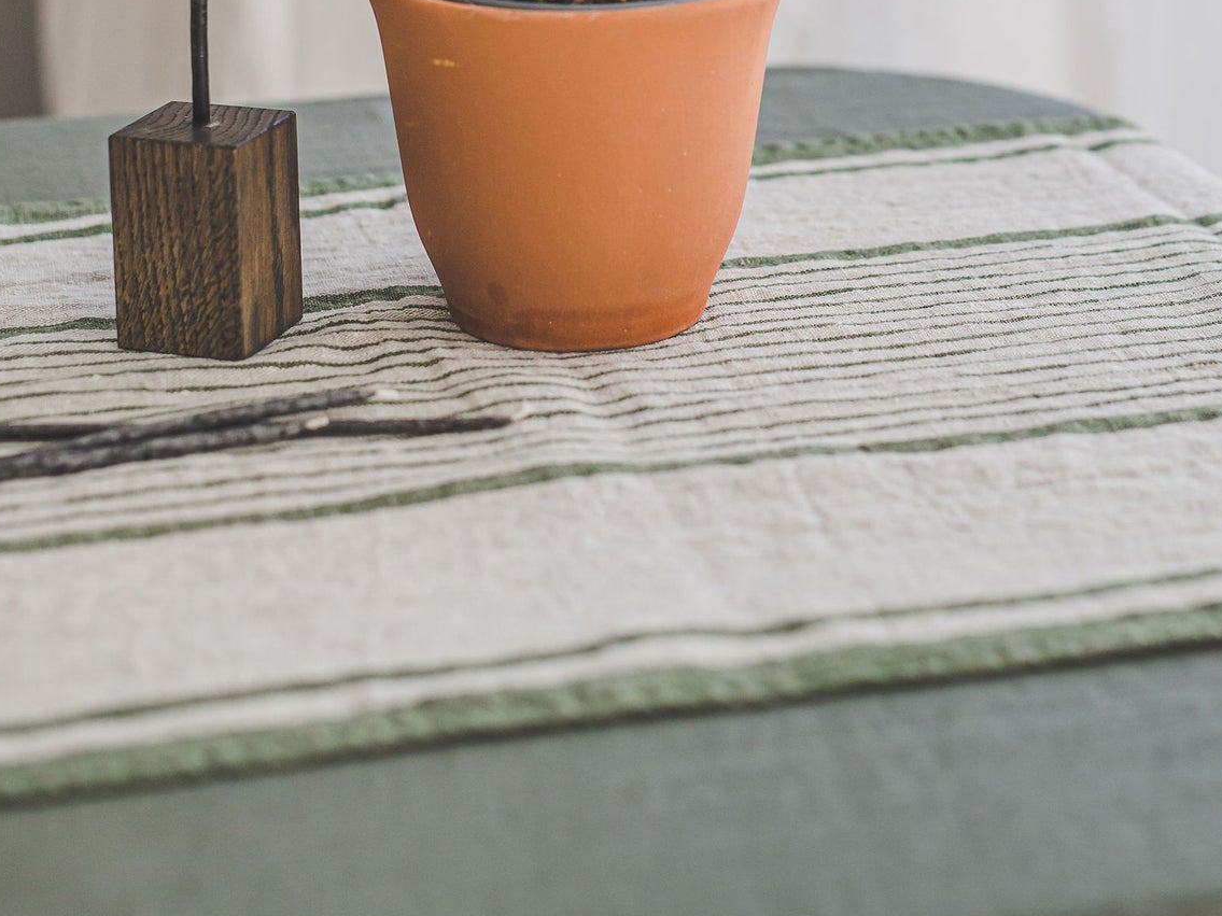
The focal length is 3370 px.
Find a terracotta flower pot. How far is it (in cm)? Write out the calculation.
Position in the image: (576, 152)
Edge pixels: (392, 98), (741, 200)
Apparent span = √((741 - 392)² + (200 - 98)²) = 364 px
Real span ≈ 11.0 cm
Distance = focal length · real span / apparent span = 3370 · 11.0 / 364 = 101.8 cm
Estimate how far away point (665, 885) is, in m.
0.783
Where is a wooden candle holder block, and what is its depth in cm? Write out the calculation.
Position in the image: (206, 231)
Edge pixels: (200, 352), (213, 110)
Apparent span = √((213 - 200)² + (352 - 110)²) = 242 px
Real span ≈ 7.3 cm
Distance = focal length · real span / apparent span = 3370 · 7.3 / 242 = 101.7 cm
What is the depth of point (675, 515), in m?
0.924
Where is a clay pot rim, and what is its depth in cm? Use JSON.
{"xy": [555, 13], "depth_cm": 99.7}
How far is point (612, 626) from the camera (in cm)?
86.8
